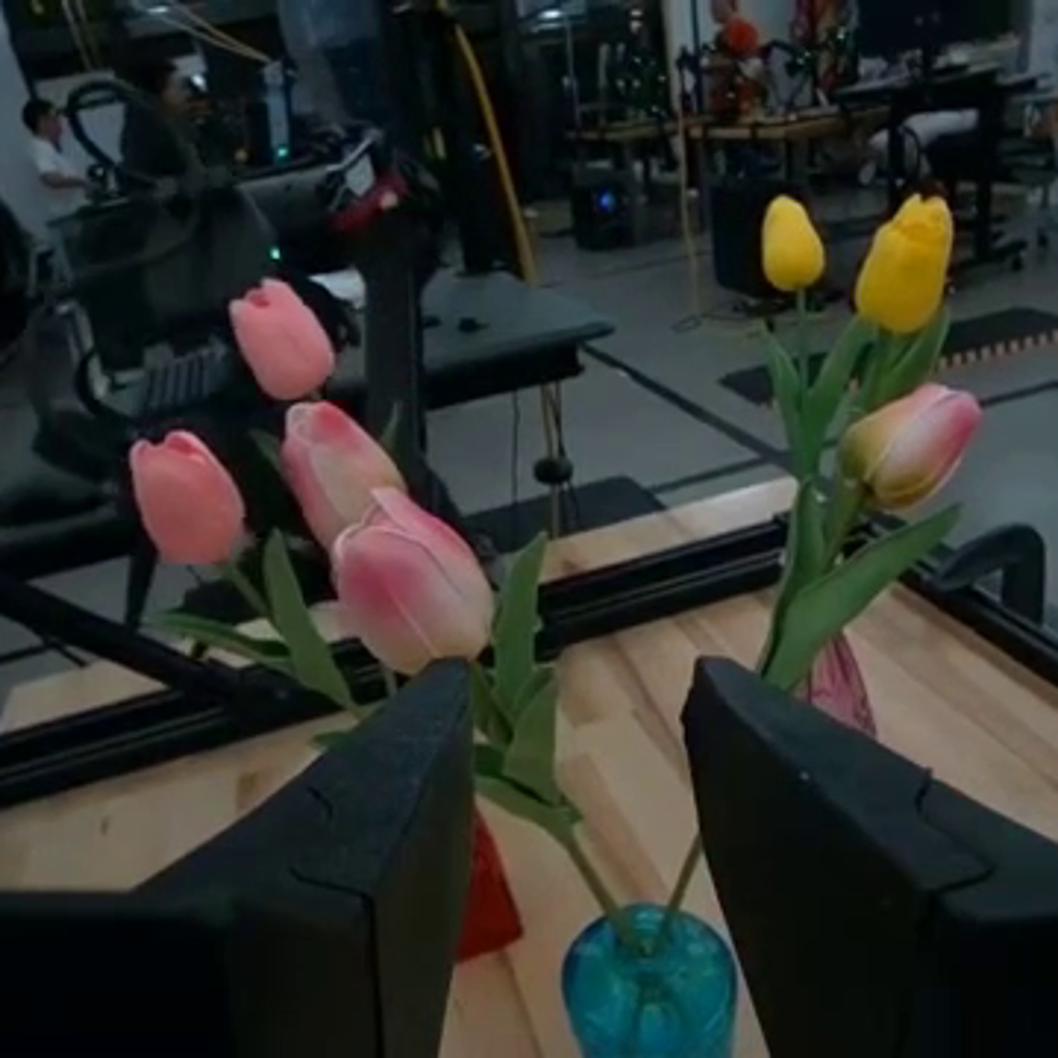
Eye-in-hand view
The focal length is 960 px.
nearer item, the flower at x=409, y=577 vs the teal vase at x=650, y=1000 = the flower
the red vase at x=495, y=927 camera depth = 19 in
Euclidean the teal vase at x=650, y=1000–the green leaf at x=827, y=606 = 7 in
